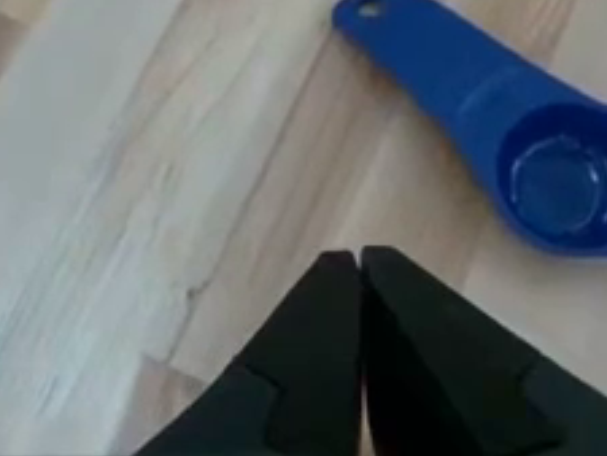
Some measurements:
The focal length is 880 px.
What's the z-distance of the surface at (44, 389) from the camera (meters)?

The surface at (44, 389) sits about 0.281m away.

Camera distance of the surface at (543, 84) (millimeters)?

Approximately 290mm.

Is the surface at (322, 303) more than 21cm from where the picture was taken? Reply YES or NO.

NO.

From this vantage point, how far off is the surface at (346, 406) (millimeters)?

About 69mm.

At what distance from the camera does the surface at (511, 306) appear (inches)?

11.6in from the camera.

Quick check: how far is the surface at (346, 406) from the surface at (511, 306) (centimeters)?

Around 23.6cm.

